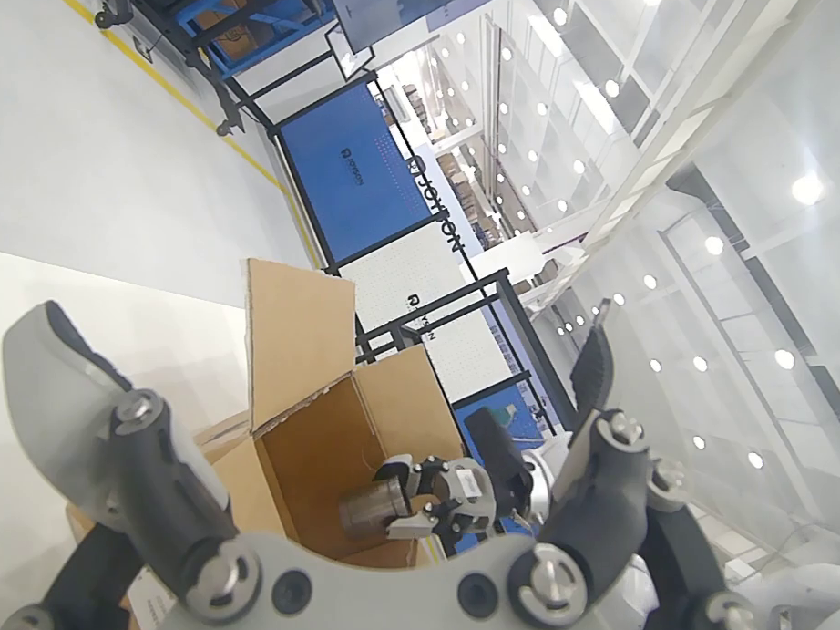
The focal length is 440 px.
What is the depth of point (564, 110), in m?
5.220
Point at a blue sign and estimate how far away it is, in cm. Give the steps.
Location: (353, 172)
Edge pixels: (305, 192), (397, 148)
Size in pixels = sqrt((397 - 305)^2 + (192 - 148)^2) = 102 px
Real size: about 85.7 cm
Distance from the camera = focal length * real size / size in pixels = 440 * 85.7 / 102 = 369.7 cm
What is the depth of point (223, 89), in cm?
293.0
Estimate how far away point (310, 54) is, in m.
3.333
